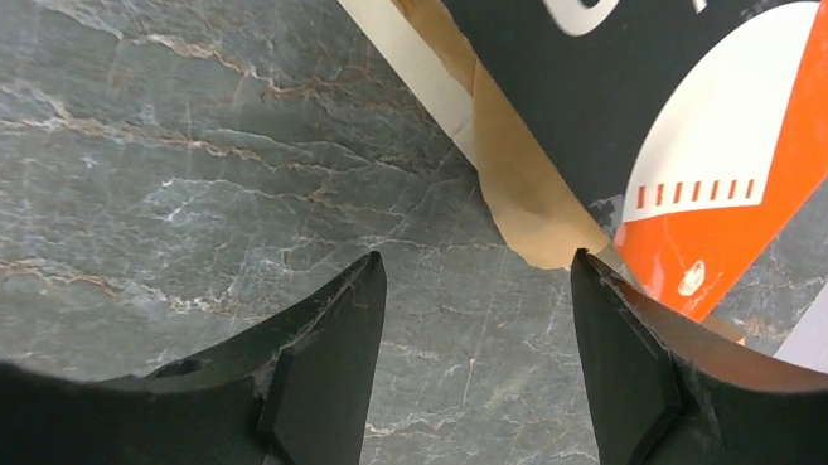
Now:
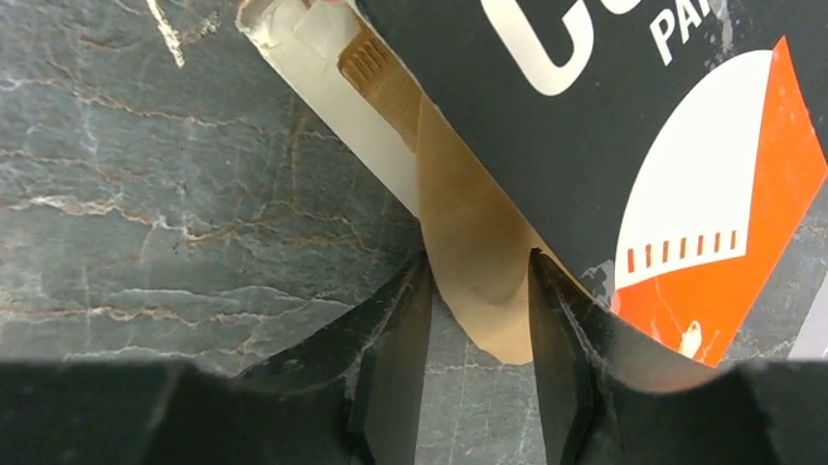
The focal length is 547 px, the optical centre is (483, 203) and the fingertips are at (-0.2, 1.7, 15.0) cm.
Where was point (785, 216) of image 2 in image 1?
[810, 169]
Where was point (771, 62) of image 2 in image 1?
[817, 15]
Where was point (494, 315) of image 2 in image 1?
[529, 219]
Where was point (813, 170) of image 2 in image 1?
out of view
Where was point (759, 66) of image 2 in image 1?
[802, 18]
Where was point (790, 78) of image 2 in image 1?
out of view
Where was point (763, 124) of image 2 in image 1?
[797, 78]
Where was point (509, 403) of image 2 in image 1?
[542, 288]
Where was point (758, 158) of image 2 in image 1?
[787, 111]
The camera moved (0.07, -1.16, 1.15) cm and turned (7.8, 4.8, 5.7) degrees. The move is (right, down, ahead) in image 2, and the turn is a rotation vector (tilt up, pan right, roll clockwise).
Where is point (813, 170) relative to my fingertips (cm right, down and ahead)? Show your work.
Match in image 1: out of view, so can't triangulate
Depth by eye: about 15.7 cm
Right of the camera = (x - centre x) * depth / focal length = (813 - 483) * 15.7 / 547 = 9.5 cm
Down from the camera = (y - centre y) * depth / focal length = (170 - 203) * 15.7 / 547 = -0.9 cm
Offset = (right, down, depth) - fingertips = (9.5, -0.9, 15.7) - (-0.2, 1.7, 15.0) = (9.7, -2.6, 0.7) cm
Between the fingers? no
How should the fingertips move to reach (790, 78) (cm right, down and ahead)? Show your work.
Match in image 1: out of view, so can't triangulate
Depth by eye: about 14.1 cm
Right of the camera = (x - centre x) * depth / focal length = (790 - 483) * 14.1 / 547 = 7.9 cm
Down from the camera = (y - centre y) * depth / focal length = (78 - 203) * 14.1 / 547 = -3.2 cm
Offset = (right, down, depth) - fingertips = (7.9, -3.2, 14.1) - (-0.2, 1.7, 15.0) = (8.1, -4.9, -0.9) cm
Between the fingers? no
